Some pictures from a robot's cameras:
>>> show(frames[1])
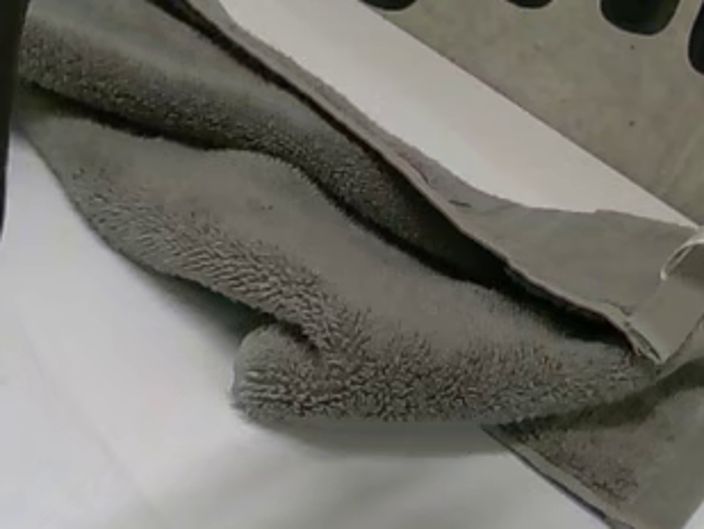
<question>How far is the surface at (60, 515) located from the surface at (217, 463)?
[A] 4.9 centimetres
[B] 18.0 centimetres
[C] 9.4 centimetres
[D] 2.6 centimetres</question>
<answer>[A] 4.9 centimetres</answer>
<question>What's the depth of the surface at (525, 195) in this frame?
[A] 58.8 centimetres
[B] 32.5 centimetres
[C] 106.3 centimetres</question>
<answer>[A] 58.8 centimetres</answer>
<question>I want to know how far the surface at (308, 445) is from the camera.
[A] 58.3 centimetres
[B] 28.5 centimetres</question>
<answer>[B] 28.5 centimetres</answer>
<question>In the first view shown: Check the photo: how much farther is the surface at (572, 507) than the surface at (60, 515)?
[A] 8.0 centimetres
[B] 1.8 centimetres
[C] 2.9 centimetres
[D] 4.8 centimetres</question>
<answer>[A] 8.0 centimetres</answer>
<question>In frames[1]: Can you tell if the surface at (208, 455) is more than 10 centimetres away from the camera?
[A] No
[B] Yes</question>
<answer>[B] Yes</answer>
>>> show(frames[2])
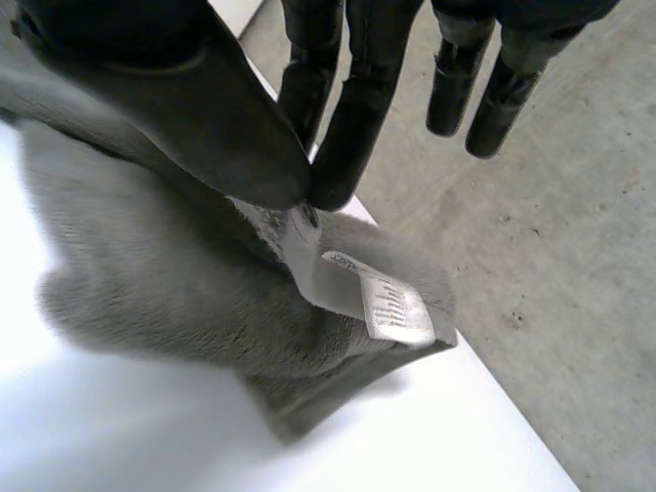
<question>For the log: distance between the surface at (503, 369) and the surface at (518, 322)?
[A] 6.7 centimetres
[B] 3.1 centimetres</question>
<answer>[A] 6.7 centimetres</answer>
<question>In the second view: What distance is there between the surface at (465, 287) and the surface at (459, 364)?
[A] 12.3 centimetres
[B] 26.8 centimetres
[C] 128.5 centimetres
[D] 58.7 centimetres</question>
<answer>[A] 12.3 centimetres</answer>
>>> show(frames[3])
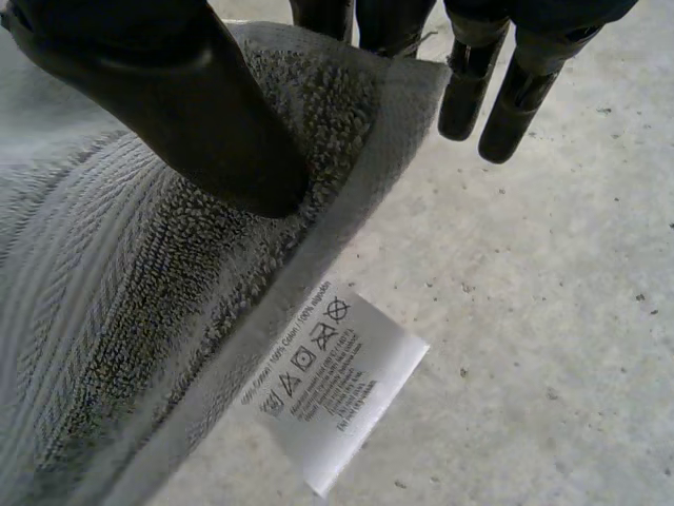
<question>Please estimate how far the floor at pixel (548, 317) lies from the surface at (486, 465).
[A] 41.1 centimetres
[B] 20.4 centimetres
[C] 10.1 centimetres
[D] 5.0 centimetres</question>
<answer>[B] 20.4 centimetres</answer>
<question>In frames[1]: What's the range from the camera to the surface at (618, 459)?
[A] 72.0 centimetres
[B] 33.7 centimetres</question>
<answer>[B] 33.7 centimetres</answer>
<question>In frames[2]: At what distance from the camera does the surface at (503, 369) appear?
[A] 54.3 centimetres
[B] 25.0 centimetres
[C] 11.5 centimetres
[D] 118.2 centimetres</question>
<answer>[A] 54.3 centimetres</answer>
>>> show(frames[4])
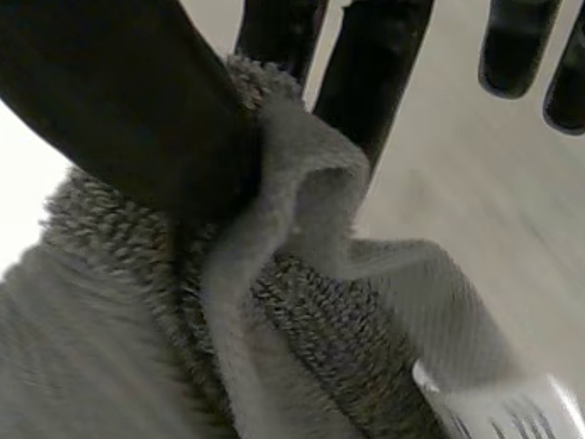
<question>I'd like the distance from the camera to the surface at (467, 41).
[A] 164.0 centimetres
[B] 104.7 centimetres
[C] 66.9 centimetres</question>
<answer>[C] 66.9 centimetres</answer>
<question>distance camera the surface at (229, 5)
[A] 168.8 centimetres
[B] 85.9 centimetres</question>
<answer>[B] 85.9 centimetres</answer>
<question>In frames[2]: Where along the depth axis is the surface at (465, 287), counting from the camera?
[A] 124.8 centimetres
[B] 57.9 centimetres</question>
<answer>[B] 57.9 centimetres</answer>
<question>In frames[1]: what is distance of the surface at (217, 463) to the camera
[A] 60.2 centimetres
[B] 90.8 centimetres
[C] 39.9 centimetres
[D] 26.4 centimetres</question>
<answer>[D] 26.4 centimetres</answer>
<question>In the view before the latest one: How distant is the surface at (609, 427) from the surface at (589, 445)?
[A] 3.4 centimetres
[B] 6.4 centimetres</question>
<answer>[A] 3.4 centimetres</answer>
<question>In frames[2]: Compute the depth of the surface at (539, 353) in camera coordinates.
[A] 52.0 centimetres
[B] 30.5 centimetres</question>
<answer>[A] 52.0 centimetres</answer>
